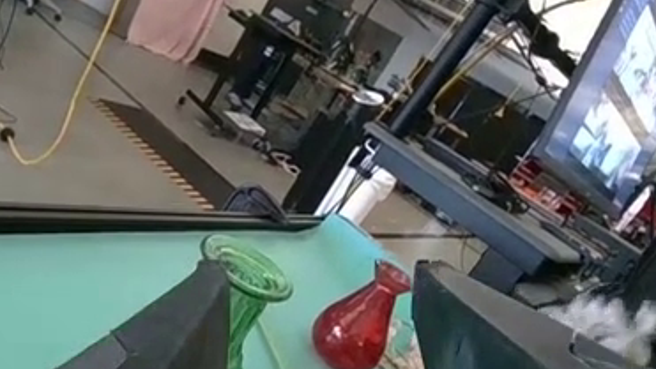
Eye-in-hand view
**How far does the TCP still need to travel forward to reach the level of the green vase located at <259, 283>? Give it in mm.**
146

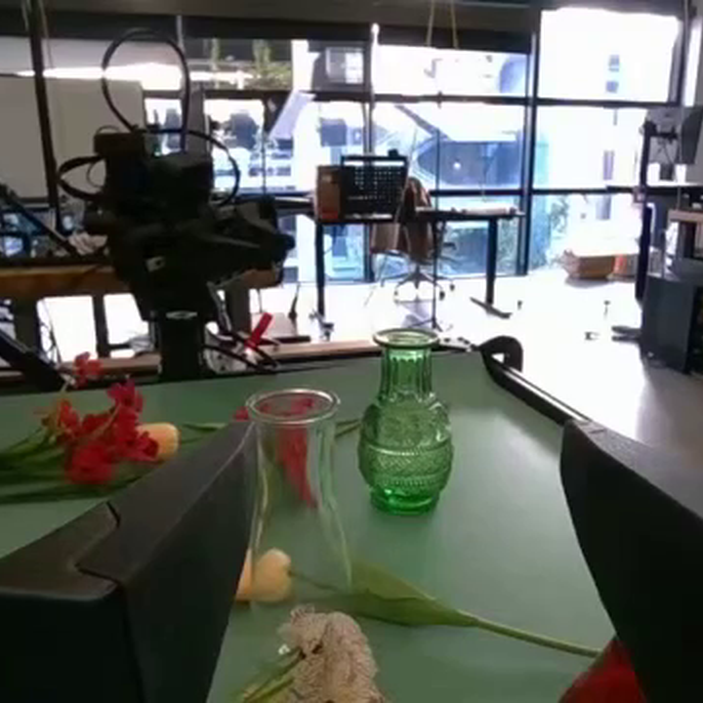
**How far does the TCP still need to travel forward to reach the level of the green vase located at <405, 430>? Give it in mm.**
311

